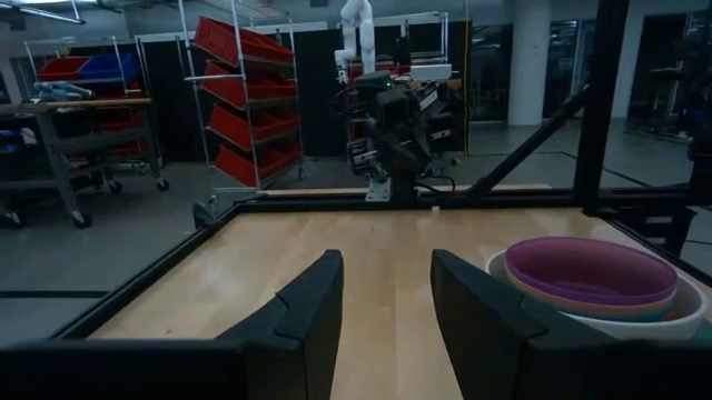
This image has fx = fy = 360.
Quick sanity check: is the purple bowl at (589, 268) closer than 100 millimeters to the end effector tips? (Y/N) N
